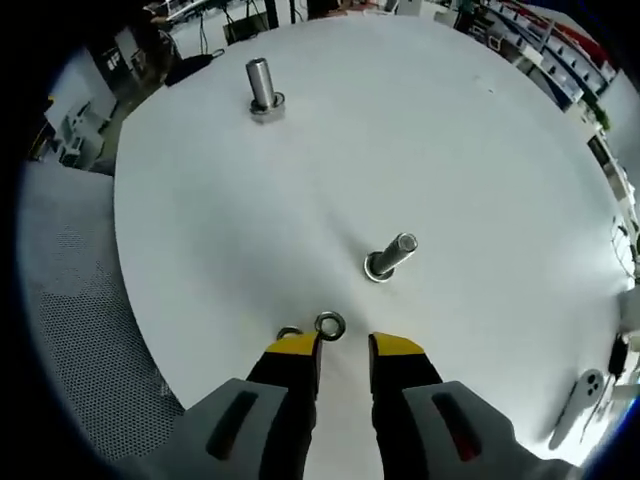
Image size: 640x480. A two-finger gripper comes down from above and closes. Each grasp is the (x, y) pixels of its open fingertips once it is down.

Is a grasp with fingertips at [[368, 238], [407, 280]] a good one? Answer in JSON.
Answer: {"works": true}

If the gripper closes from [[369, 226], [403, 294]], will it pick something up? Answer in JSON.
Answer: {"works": true}

